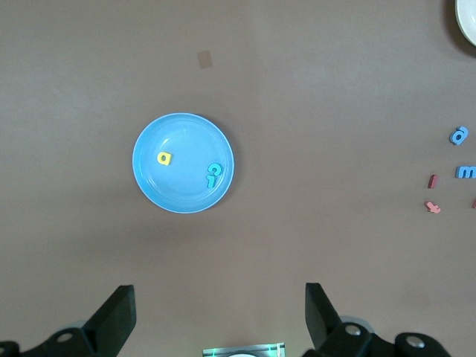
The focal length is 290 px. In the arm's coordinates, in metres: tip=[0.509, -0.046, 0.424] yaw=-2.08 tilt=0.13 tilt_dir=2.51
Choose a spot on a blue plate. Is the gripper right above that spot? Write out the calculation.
Blue plate: at (182, 156)
Spot straight below the gripper: (238, 165)
Gap right in the image ≈ -0.111 m
Gap up in the image ≈ 0.022 m
Image right, in the arm's axes = (cos(yaw), sin(yaw)) = (cos(-2.08), sin(-2.08)) = (-0.487, -0.873)
Image up, in the arm's axes = (-sin(yaw), cos(yaw)) = (0.873, -0.487)
Move = gap right × image right + gap up × image up = -0.111 × (-0.487, -0.873) + 0.022 × (0.873, -0.487) = (0.073, 0.086) m
Target = tip + move = (0.509, -0.046) + (0.073, 0.086) = (0.582, 0.040) m
Distance to move = √(0.073² + 0.086²) = 0.113 m
Lined up (within 0.02 m)? 0.113 ≥ 0.02, so no
